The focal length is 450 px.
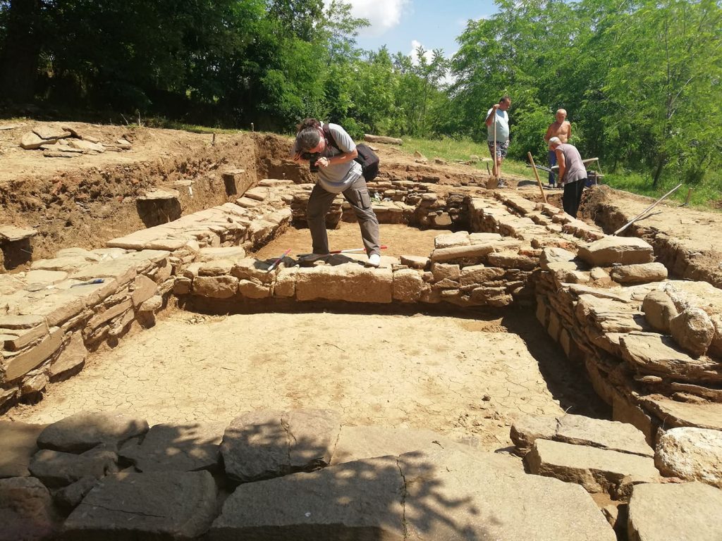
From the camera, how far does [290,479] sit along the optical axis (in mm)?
2027

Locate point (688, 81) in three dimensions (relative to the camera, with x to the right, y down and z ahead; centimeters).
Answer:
(919, -531, 1249)

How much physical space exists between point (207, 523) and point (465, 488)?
1.10 m

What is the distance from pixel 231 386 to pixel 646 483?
3.06m

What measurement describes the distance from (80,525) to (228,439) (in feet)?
2.36

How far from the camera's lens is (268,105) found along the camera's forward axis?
15547 millimetres

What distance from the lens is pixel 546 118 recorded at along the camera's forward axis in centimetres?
1811

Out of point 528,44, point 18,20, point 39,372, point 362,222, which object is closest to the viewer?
point 39,372

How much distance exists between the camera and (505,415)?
11.8 ft

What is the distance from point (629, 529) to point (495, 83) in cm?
2442

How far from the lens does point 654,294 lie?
3.63 meters

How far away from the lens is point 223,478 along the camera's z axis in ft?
7.39

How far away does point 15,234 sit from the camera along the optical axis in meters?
4.93

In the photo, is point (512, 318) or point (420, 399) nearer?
point (420, 399)

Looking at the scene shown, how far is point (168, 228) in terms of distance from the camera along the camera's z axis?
6449mm

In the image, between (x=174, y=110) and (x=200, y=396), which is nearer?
(x=200, y=396)

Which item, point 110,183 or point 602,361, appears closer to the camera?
point 602,361

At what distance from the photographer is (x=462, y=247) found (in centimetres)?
543

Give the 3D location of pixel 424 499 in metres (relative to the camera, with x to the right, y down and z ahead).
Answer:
(0.27, 0.97, 1.88)

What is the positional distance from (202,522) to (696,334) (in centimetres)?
325

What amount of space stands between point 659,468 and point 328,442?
1.69 meters

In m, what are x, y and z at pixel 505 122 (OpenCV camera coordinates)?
(3.49, -3.59, 10.77)

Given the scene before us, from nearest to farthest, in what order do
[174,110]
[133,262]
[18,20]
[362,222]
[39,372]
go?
[39,372] → [133,262] → [362,222] → [18,20] → [174,110]
